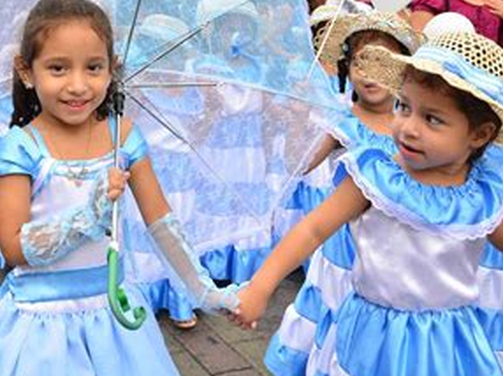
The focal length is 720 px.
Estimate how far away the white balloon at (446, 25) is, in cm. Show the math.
Opposite edges: (422, 32), (472, 24)
Physical size: about 23.9 cm
Size in the image = sqrt((472 - 422)^2 + (32 - 24)^2) = 51 px
Depth = focal length * physical size / size in the image = 720 * 23.9 / 51 = 337.4 cm
